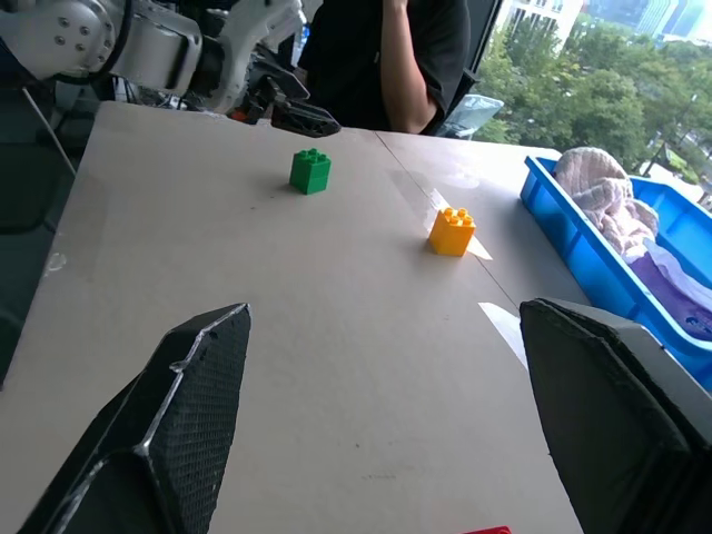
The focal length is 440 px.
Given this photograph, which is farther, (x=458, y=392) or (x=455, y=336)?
(x=455, y=336)

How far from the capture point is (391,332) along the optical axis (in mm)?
351

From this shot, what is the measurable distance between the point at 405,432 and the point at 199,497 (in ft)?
0.752

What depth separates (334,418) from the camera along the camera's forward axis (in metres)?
0.277

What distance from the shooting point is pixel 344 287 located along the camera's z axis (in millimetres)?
383

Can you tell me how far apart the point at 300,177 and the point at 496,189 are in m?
0.297

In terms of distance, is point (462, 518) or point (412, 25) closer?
point (462, 518)

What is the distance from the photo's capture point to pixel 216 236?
39.9 cm

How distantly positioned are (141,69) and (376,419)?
0.309m

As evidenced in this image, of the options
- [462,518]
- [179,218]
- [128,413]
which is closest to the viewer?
[128,413]

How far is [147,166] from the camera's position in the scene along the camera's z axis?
1.543ft

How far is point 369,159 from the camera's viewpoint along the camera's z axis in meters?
0.614

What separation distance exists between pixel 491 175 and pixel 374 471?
53.1 centimetres

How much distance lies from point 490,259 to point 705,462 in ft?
1.401

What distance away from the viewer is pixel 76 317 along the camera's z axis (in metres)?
0.297

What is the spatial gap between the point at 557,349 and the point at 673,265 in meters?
0.456

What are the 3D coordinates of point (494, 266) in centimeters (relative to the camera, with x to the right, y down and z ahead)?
(15.3, -0.1, 45.9)

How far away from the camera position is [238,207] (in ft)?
1.462

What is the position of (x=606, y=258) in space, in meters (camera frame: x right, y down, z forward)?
(0.251, -0.009, 0.421)

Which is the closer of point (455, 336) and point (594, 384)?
point (594, 384)

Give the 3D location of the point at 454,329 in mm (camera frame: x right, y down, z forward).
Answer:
(89, 53, 369)

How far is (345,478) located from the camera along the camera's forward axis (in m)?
0.247

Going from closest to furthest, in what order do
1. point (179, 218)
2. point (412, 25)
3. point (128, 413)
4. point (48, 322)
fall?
point (128, 413)
point (48, 322)
point (179, 218)
point (412, 25)
